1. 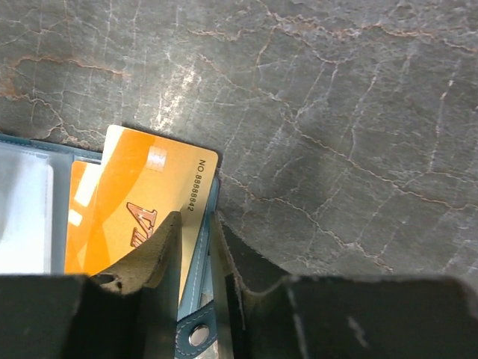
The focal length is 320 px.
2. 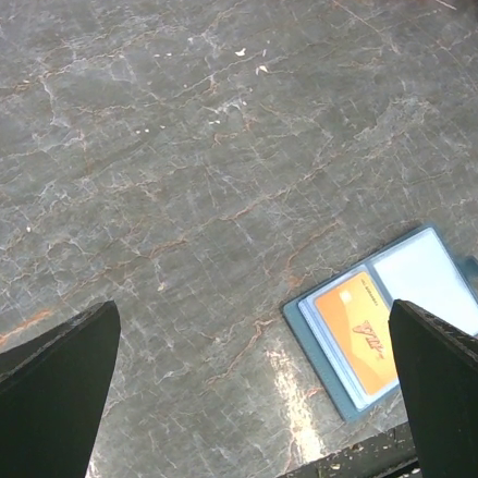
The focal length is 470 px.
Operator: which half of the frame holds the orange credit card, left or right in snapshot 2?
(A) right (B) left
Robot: A
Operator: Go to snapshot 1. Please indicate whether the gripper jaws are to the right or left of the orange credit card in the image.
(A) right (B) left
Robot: A
